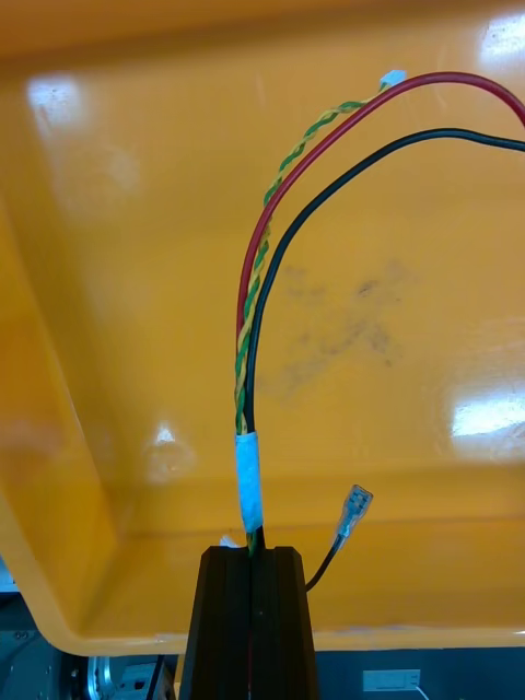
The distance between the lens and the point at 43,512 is 0.21 m.
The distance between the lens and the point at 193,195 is 0.19 m.
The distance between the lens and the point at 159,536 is 0.28 m.
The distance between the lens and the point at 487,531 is 0.26 m.
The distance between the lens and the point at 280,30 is 0.16 m.
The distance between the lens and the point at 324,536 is 0.27 m.
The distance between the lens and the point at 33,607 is 0.22 m.
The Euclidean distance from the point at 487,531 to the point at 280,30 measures 0.28 m.
